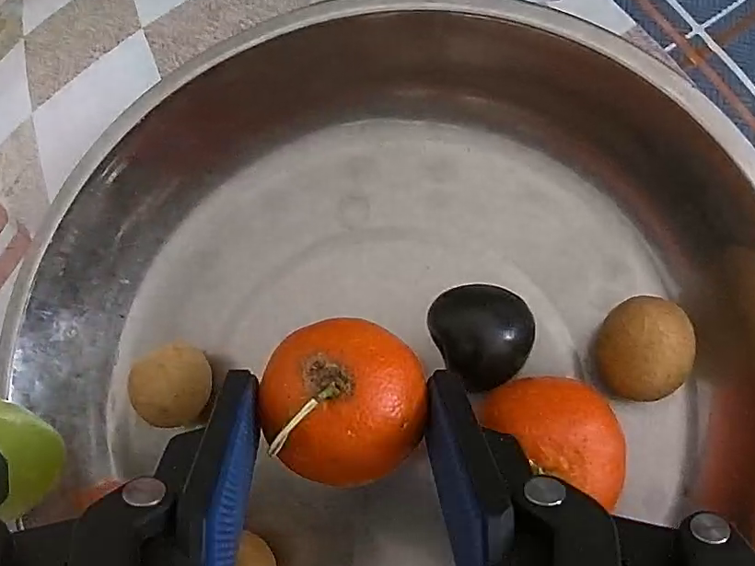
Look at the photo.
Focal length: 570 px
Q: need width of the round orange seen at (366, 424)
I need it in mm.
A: Something like 34 mm.
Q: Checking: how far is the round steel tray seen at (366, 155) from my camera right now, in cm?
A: Depth: 17.0 cm.
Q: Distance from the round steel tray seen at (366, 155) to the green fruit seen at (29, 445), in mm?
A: The distance is about 126 mm.
